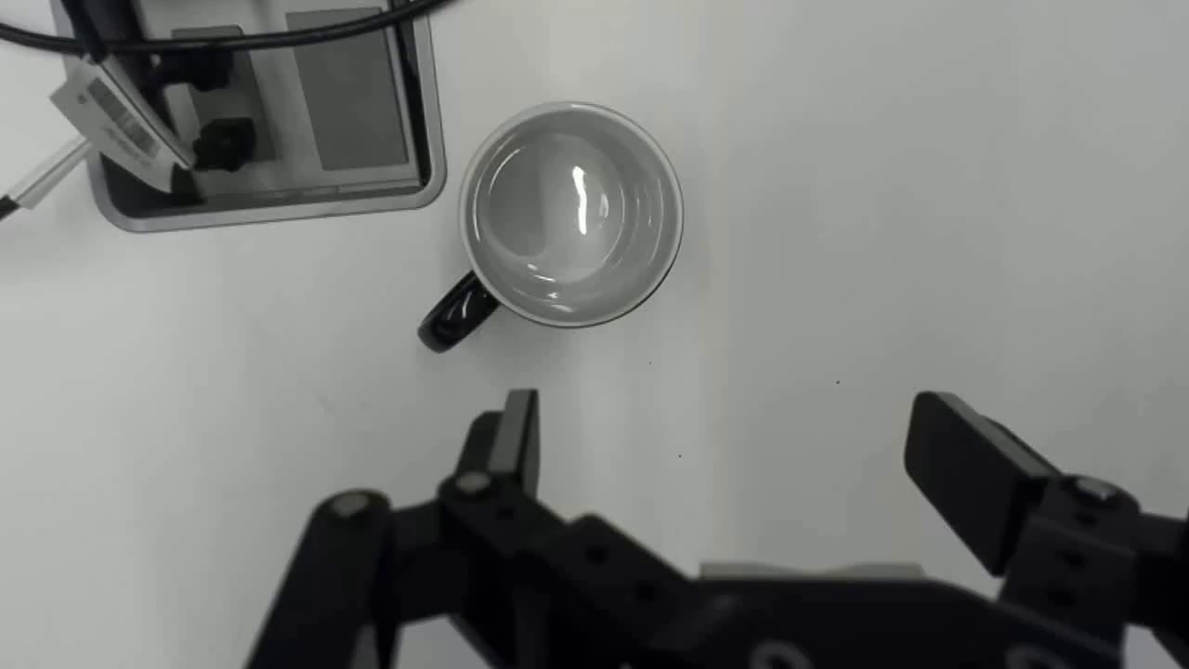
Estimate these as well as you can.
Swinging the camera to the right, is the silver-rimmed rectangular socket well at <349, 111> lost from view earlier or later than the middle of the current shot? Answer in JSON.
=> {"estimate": "earlier"}
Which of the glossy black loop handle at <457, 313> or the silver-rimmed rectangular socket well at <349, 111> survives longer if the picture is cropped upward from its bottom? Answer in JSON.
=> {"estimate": "the silver-rimmed rectangular socket well"}
